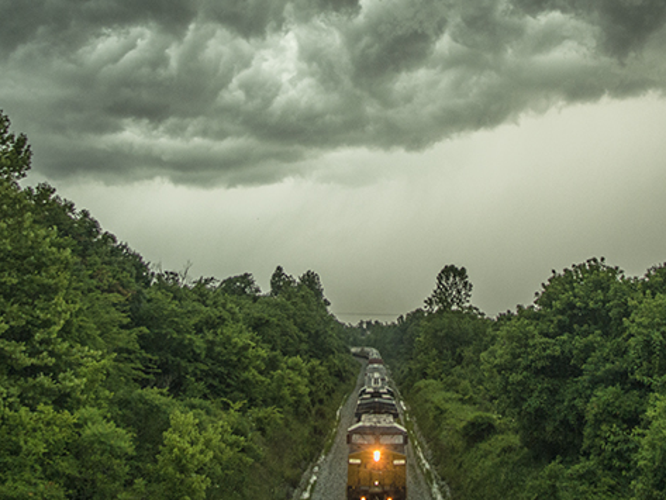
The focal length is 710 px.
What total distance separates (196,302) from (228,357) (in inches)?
267

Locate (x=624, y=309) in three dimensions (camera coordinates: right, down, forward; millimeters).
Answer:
(11889, 2306, 28571)

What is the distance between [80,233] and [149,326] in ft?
42.7

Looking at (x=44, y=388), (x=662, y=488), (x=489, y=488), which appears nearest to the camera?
(x=662, y=488)

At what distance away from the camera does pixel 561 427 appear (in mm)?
27901

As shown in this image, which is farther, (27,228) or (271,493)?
(271,493)

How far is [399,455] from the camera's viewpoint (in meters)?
28.5

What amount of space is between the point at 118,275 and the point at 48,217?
781cm

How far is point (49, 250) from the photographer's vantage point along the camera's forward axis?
83.5 feet

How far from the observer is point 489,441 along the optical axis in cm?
3682

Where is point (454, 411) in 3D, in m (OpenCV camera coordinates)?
(8.41, 10.81, 49.46)

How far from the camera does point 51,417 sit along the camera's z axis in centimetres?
2099

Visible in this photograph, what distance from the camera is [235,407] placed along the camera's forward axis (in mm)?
37388

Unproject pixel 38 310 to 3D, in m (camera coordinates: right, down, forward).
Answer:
(-9.77, 1.89, 24.74)

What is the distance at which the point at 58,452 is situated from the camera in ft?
72.9

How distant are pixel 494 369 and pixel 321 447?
19.5 meters

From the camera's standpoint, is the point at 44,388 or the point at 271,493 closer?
the point at 44,388

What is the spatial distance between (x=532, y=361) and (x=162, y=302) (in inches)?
804

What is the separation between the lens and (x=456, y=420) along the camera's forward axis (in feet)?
150

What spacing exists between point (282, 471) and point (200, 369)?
6.94 m

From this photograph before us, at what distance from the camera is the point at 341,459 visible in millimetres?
44131

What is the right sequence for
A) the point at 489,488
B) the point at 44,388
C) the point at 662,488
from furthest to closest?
the point at 489,488
the point at 44,388
the point at 662,488
